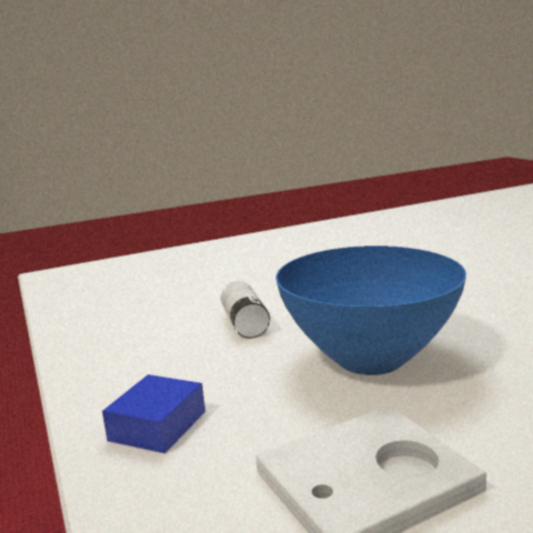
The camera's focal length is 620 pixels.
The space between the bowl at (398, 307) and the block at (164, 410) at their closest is 0.063 metres.
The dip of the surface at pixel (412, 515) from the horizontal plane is 90°.
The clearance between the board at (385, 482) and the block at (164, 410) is 0.049 metres.
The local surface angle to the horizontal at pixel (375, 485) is 0°.
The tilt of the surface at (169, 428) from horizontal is 90°.
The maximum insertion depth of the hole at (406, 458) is 0.008 metres.
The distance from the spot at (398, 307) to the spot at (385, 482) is 0.091 metres.
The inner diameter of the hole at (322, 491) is 0.009 metres.
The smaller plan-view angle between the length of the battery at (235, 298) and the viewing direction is 13°.
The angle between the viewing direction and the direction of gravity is 72°.
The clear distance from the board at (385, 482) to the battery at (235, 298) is 0.131 metres.
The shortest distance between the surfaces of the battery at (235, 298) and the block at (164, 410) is 0.086 metres.
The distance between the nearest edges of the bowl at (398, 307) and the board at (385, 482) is 0.032 metres.
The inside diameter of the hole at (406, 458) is 0.027 metres.
